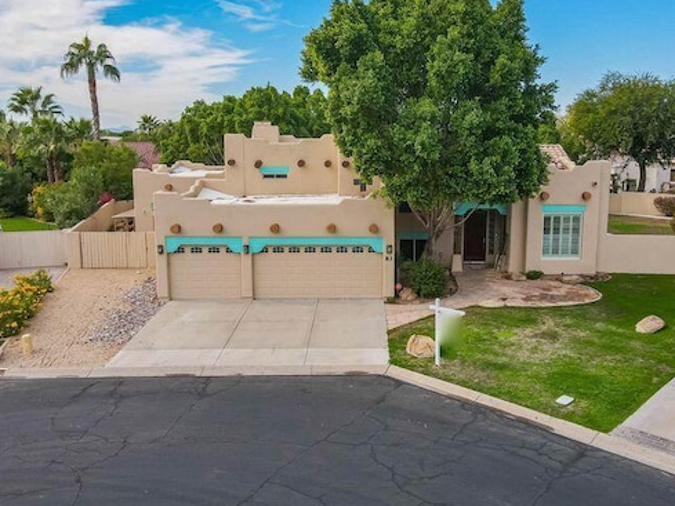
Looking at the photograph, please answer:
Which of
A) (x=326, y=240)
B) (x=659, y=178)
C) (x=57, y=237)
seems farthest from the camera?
(x=659, y=178)

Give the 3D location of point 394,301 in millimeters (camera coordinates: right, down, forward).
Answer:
(1961, 1653, 21063)

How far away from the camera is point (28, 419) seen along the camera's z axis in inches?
505

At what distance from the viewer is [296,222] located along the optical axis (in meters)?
21.2

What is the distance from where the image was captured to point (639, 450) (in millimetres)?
10752

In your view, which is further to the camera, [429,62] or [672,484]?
[429,62]

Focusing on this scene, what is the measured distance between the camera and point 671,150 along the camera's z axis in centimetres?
4917

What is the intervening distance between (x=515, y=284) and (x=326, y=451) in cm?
1397

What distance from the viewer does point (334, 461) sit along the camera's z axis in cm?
1071

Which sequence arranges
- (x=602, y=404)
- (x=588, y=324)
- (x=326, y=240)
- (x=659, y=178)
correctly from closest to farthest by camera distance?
(x=602, y=404)
(x=588, y=324)
(x=326, y=240)
(x=659, y=178)

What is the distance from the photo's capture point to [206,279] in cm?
2168

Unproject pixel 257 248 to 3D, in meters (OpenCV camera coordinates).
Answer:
(-2.74, -0.16, 21.36)

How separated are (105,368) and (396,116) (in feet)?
36.5

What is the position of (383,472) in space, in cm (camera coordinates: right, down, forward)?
(77, 364, 1032)

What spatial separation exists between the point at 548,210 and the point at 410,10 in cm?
969

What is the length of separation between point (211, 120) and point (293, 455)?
126 ft

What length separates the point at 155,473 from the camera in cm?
1051

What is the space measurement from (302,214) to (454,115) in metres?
6.26

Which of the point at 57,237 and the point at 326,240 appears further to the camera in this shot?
the point at 57,237

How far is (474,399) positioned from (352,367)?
331 cm

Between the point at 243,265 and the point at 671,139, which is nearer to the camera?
the point at 243,265

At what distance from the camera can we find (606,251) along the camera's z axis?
2436 cm

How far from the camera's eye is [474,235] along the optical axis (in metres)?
26.1
